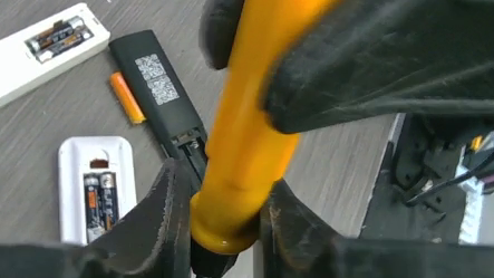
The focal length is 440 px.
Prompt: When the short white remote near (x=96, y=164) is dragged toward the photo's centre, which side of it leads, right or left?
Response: right

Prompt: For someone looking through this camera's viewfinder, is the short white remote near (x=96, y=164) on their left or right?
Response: left

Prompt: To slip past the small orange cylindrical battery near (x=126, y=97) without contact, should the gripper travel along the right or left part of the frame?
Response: right

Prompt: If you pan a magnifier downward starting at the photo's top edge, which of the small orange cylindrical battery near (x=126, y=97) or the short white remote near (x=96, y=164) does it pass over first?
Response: the small orange cylindrical battery

